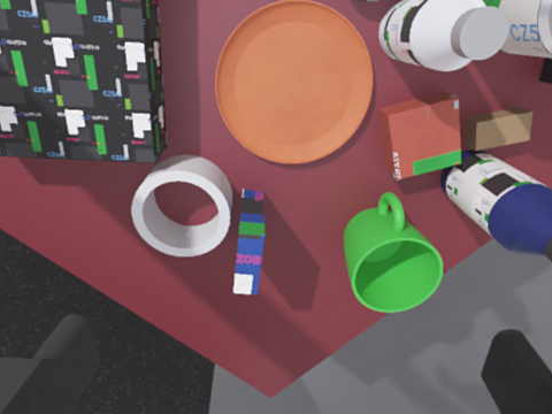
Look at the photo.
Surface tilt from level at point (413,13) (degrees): 90
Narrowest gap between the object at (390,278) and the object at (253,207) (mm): 93
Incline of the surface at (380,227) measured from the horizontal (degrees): 85
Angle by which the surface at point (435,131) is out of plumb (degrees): 90
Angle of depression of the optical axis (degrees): 64
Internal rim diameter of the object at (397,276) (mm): 85
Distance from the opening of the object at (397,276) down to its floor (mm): 77
